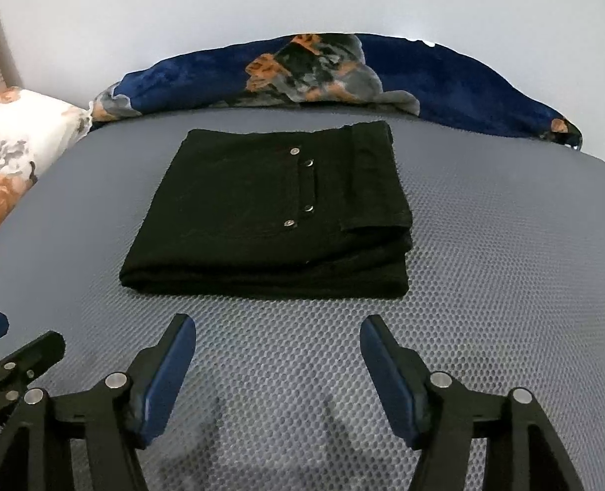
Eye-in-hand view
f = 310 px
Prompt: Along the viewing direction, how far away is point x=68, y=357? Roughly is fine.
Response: 208mm

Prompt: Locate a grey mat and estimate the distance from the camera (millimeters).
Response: x=501, y=276, 246mm

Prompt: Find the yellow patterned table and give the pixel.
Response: no yellow patterned table in this image

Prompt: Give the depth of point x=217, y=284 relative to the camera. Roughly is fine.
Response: 242mm

